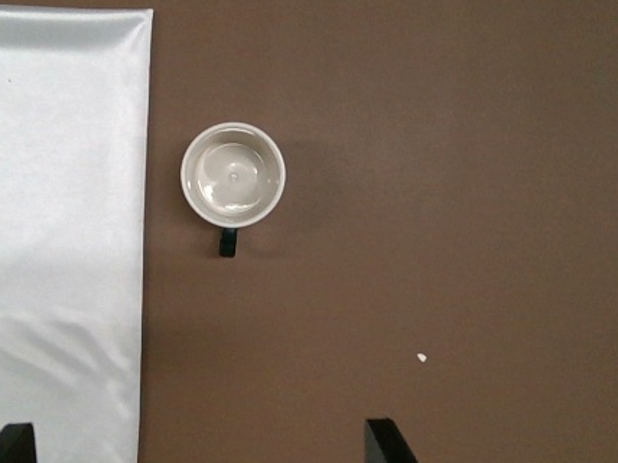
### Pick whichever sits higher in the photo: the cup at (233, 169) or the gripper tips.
The cup at (233, 169).

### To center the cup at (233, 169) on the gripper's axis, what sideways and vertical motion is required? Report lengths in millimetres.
9 millimetres right, 69 millimetres up.

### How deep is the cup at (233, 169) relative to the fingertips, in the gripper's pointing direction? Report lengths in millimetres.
433 millimetres.

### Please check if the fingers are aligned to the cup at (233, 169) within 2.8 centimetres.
No.

